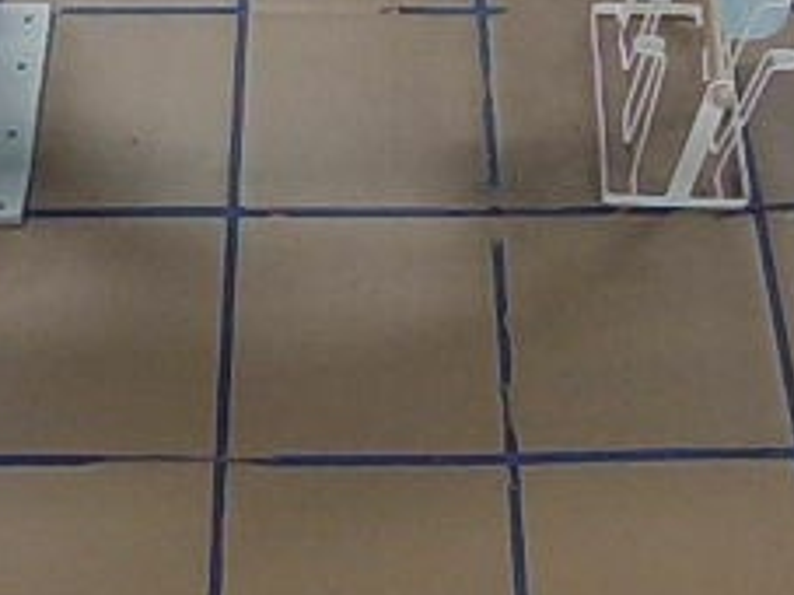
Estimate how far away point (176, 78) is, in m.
1.26
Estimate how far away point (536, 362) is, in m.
1.10
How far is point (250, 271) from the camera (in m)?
1.15
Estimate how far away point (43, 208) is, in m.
1.19
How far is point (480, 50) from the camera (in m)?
1.27
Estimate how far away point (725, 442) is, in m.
1.06
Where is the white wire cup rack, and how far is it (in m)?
(669, 110), 1.219 m
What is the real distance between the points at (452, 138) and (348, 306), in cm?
20.4
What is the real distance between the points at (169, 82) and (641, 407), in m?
0.55
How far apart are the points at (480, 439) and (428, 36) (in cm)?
42.7
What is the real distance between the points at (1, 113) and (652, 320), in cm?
62.9
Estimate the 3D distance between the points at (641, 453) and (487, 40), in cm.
44.7
